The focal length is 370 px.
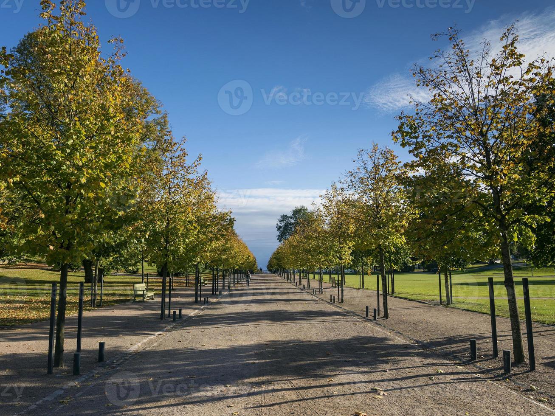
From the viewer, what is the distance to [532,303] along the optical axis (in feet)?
82.3

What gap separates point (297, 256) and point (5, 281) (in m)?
29.6

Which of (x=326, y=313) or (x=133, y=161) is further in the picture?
(x=326, y=313)

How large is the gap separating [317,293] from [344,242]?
756cm

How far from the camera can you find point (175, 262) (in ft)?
58.3

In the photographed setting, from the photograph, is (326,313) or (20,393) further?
(326,313)

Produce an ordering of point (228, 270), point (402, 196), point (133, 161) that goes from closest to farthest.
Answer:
1. point (133, 161)
2. point (402, 196)
3. point (228, 270)

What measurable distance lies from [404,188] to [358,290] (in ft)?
100

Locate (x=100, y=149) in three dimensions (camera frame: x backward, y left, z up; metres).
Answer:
(-9.01, 4.33, 1.44)

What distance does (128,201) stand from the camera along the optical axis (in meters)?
9.11

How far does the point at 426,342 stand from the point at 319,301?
15.0 meters

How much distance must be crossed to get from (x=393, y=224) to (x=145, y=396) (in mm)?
13757

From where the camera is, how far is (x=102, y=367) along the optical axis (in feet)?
28.6

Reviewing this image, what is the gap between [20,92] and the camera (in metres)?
8.63

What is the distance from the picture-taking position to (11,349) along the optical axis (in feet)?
33.2

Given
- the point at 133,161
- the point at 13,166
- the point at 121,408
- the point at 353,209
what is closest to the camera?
the point at 121,408

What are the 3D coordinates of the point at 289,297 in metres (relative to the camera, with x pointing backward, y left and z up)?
(-30.24, -0.94, -7.21)

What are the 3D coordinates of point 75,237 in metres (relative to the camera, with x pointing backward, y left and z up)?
(-8.15, 4.49, -0.67)

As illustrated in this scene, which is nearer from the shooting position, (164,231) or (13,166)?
(13,166)

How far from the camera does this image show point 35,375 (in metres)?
7.82

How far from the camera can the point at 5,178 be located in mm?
7699

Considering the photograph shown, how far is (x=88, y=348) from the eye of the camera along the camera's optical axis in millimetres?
10567

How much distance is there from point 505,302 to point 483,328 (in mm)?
11864
